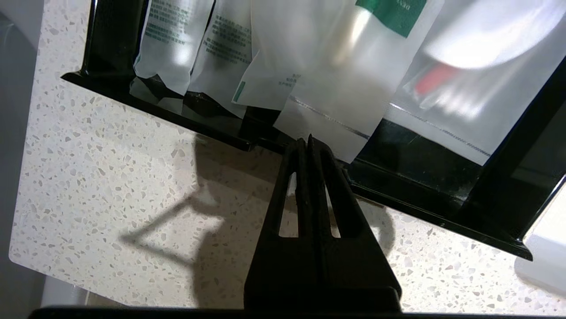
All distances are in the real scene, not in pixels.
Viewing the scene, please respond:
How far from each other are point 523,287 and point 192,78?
0.234 m

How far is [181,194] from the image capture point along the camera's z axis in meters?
0.186

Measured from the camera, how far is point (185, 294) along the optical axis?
0.666ft

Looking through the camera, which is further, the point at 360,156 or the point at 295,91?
the point at 360,156

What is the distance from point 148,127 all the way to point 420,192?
0.531ft

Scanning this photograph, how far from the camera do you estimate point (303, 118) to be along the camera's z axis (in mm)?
134

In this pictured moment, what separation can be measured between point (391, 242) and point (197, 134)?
0.452 ft

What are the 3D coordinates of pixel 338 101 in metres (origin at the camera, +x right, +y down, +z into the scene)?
(0.025, -0.028, 0.131)

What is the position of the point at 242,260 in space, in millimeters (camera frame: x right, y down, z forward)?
(-28, 65, 193)

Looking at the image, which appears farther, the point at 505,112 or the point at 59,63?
the point at 59,63

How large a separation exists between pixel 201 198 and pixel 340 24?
0.129m

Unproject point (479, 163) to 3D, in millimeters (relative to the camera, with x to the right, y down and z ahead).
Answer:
(102, 1, 149)

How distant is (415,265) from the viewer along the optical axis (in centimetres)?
18.3

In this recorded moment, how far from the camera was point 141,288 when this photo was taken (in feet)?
0.673

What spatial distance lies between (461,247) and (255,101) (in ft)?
0.505

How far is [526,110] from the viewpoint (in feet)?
0.458

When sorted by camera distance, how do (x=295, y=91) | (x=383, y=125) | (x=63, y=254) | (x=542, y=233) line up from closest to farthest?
(x=295, y=91) < (x=383, y=125) < (x=542, y=233) < (x=63, y=254)

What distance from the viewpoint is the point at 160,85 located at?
144mm

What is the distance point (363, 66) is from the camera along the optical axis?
0.417 feet

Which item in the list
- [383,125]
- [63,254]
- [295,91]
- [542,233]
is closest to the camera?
[295,91]

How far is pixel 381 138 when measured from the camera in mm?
154

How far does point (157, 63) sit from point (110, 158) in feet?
0.262

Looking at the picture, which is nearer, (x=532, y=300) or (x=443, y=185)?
(x=443, y=185)
